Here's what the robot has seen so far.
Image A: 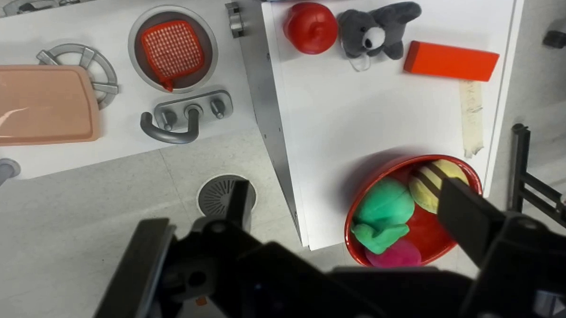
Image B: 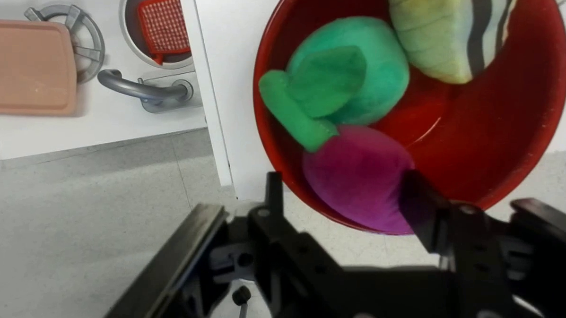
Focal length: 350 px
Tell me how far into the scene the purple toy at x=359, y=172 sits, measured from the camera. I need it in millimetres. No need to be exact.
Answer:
approximately 163 mm
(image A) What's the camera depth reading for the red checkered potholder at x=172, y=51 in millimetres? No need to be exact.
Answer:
approximately 683 mm
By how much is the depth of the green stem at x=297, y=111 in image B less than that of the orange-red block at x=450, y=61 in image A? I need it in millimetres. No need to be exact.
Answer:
179 mm
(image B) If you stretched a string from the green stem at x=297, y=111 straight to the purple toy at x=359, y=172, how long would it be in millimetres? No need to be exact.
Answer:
approximately 42 mm
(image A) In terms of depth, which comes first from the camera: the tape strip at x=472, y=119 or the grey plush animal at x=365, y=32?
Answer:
the grey plush animal
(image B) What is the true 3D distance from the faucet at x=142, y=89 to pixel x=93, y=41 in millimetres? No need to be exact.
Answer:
approximately 212 mm
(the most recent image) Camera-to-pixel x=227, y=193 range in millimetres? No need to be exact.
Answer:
approximately 1126 mm
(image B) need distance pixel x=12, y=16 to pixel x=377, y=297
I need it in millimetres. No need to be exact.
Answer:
approximately 743 mm
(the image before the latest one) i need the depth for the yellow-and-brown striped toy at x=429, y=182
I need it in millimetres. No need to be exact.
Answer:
approximately 329 mm
